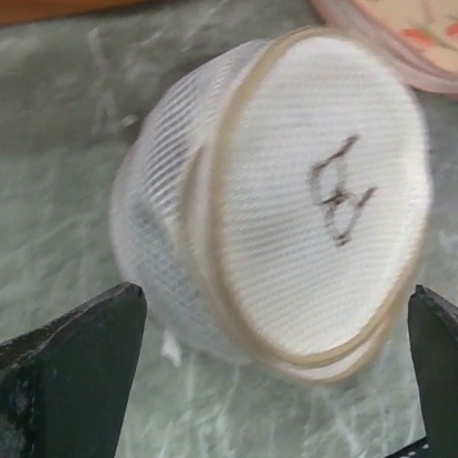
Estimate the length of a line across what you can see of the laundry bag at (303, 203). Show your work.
Real size: about 17.1 cm
Opposite edges: (132, 146), (422, 243)
Apparent size = sqrt((422 - 132)^2 + (243 - 146)^2) = 306 px
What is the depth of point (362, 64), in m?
0.269
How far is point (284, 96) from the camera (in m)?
0.235
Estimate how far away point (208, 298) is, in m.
0.223
